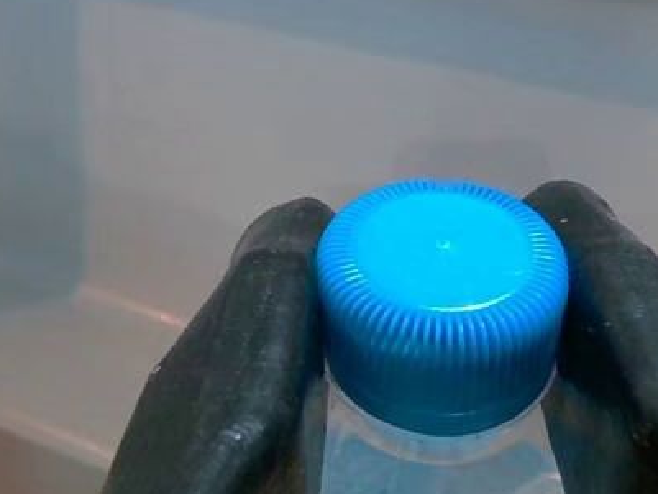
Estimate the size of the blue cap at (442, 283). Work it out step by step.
True size ~ 3.3 cm
Opposite edges: (442, 181), (442, 434)
Size in pixels = 434 - 181 = 253 px
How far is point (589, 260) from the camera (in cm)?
7.6
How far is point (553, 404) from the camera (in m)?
0.081
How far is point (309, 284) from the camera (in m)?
0.074
